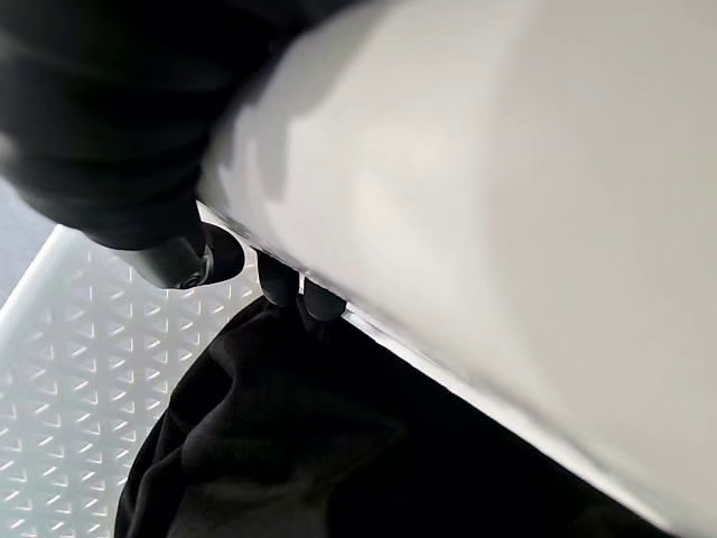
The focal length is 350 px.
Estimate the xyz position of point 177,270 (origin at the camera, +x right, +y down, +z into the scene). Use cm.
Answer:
(-3.2, -0.3, 7.0)

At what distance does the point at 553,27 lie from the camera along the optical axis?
34mm

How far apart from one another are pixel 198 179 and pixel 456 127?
42mm

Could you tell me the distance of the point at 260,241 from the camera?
0.07 meters

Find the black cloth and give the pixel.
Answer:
[337,450]

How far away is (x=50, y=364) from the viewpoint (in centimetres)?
13.0

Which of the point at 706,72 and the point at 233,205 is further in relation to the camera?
the point at 233,205

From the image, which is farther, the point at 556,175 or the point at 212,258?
the point at 212,258

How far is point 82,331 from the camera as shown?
13.0cm

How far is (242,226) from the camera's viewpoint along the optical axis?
67 millimetres

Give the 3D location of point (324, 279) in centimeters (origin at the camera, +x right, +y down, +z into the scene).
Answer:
(-0.3, -0.1, 6.6)

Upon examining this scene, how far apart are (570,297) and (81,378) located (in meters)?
0.16

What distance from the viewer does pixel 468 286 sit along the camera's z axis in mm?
48

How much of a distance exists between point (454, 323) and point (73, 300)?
138 millimetres

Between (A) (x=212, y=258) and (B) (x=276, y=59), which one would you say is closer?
(B) (x=276, y=59)

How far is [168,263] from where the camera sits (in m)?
0.07

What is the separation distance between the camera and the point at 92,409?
139 millimetres
